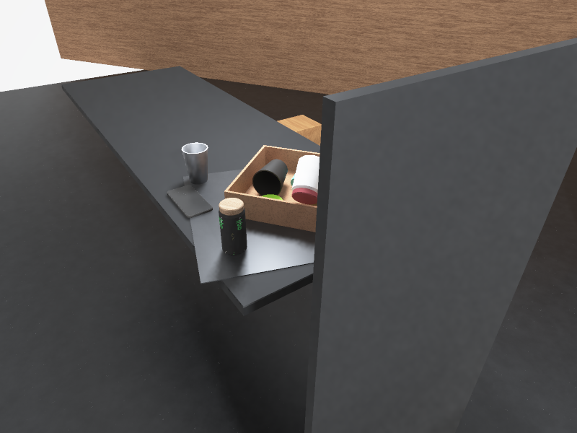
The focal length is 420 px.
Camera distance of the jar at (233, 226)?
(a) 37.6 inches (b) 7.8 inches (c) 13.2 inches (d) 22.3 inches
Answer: (a)
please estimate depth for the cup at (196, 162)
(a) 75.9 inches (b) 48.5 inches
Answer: (b)
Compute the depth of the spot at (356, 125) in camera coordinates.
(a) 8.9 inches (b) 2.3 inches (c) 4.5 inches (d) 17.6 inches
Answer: (d)
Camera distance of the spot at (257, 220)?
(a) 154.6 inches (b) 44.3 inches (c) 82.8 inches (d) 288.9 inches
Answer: (b)
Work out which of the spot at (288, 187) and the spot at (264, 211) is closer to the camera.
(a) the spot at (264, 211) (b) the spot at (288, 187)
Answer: (a)
